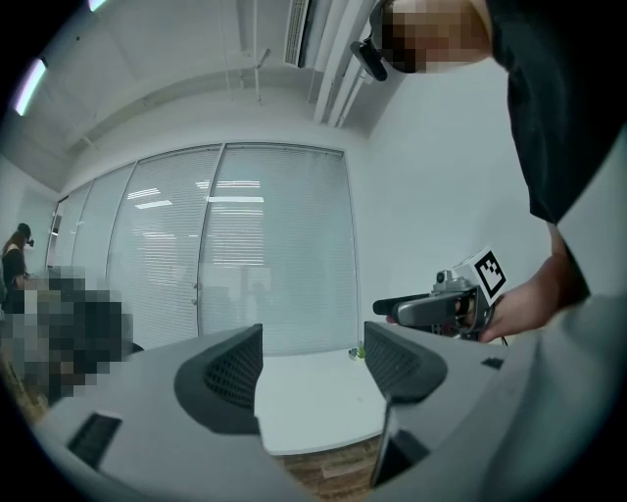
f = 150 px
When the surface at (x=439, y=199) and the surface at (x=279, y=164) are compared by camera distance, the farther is the surface at (x=279, y=164).
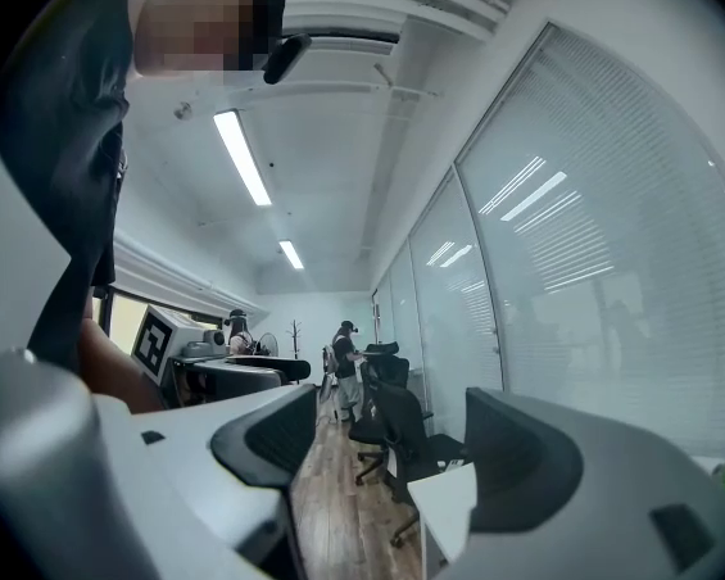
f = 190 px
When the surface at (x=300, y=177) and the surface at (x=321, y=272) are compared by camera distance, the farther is the surface at (x=321, y=272).
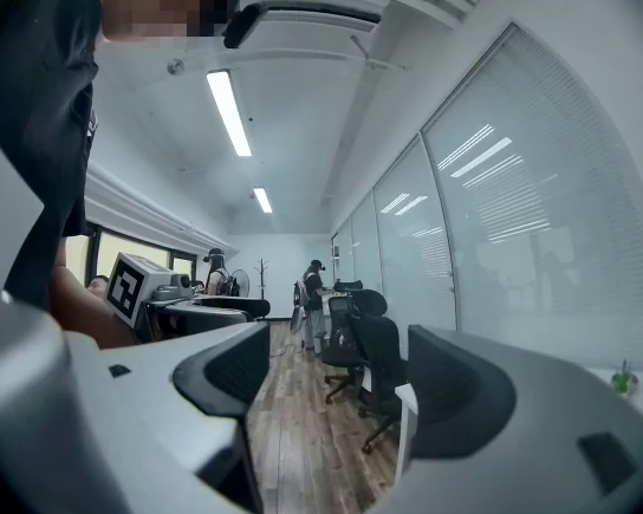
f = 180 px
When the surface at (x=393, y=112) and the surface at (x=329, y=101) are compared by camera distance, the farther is the surface at (x=329, y=101).
